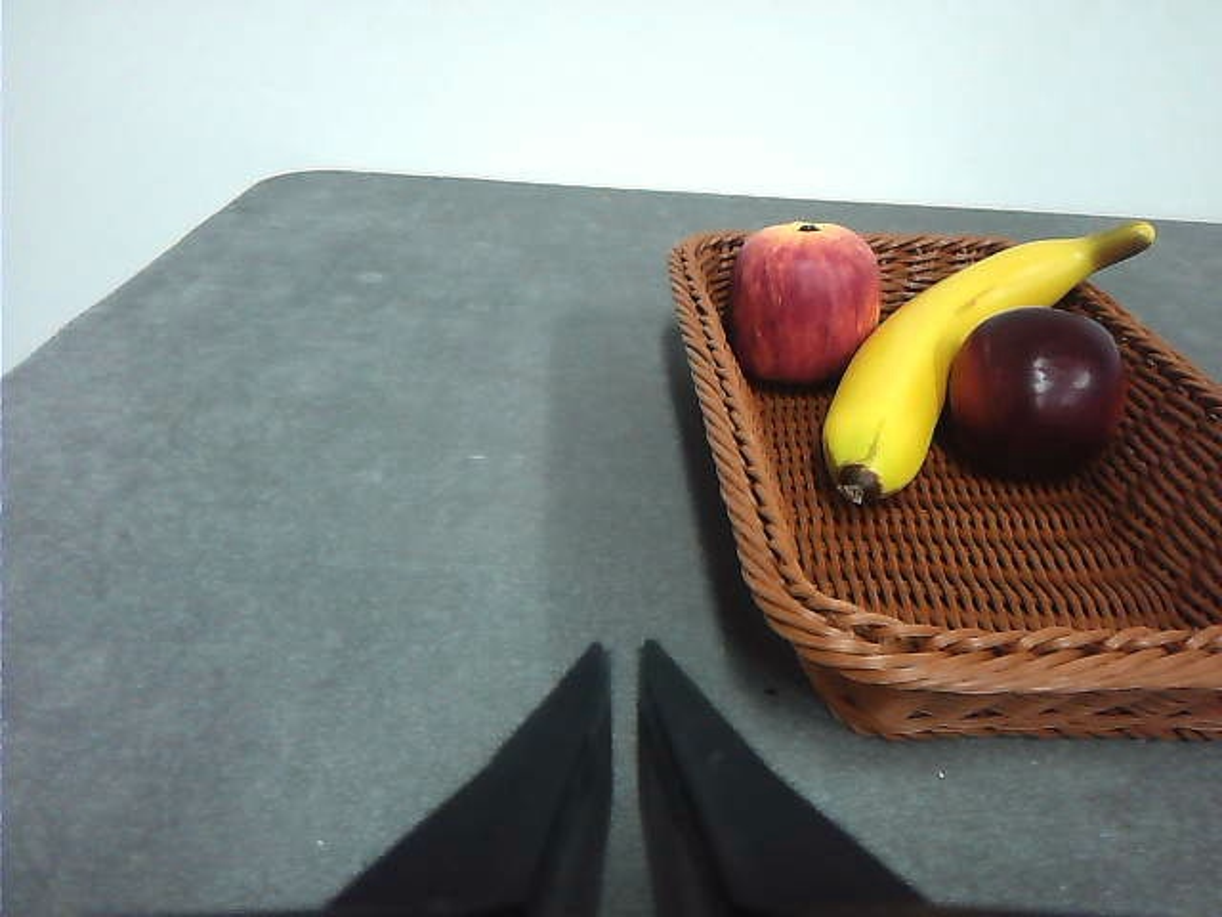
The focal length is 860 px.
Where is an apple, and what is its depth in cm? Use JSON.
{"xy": [802, 302], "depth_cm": 37.2}
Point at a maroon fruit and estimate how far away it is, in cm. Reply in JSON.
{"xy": [1035, 386], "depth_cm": 32.5}
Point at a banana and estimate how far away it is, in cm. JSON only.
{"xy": [915, 352], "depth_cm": 35.6}
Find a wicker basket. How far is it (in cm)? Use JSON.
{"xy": [842, 629], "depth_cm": 20.9}
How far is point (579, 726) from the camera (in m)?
0.10
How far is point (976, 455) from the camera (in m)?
0.35
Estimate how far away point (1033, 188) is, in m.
0.71
